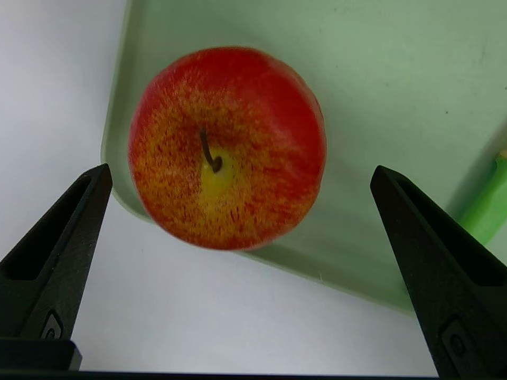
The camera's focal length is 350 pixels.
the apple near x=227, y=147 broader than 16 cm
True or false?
False.
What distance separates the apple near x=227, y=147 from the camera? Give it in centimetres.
11.7 cm.
